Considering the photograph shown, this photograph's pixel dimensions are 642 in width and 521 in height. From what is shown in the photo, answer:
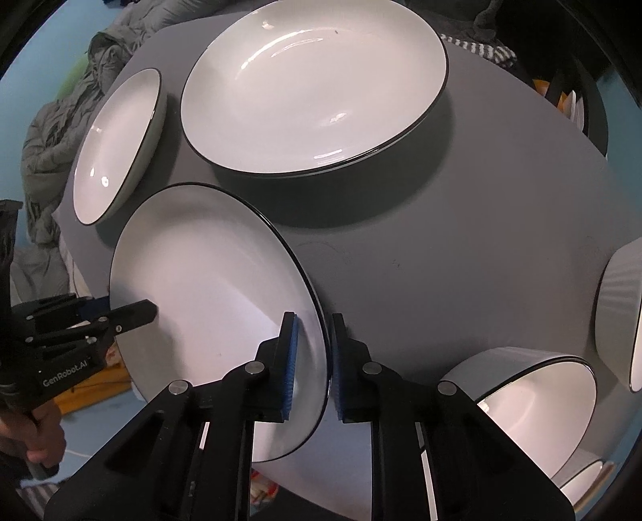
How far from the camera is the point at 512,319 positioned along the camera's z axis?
107 millimetres

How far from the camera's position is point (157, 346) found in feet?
0.477

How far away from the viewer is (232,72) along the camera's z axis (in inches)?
5.36

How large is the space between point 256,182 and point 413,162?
96 mm

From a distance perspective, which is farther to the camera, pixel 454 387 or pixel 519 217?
pixel 519 217

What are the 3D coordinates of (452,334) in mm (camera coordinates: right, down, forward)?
(79, 41, 118)

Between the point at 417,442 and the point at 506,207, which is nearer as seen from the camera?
the point at 417,442

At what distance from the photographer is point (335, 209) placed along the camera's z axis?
13.6 cm

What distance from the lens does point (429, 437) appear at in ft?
0.173

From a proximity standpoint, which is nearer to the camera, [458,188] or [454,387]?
[454,387]

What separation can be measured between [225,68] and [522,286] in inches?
9.69

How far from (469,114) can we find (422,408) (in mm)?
163

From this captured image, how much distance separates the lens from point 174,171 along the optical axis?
169mm

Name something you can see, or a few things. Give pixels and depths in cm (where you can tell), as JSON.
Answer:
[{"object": "large plate", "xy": [317, 88], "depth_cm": 12.7}, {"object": "black-rimmed bowl", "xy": [530, 397]}, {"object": "smaller deep plate", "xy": [116, 144], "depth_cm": 18.6}]

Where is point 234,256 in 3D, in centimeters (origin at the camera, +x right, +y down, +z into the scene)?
(-4.1, -0.3, 13.0)

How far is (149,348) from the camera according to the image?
0.144 metres

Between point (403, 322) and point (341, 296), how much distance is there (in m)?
0.038

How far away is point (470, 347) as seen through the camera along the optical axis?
0.115m
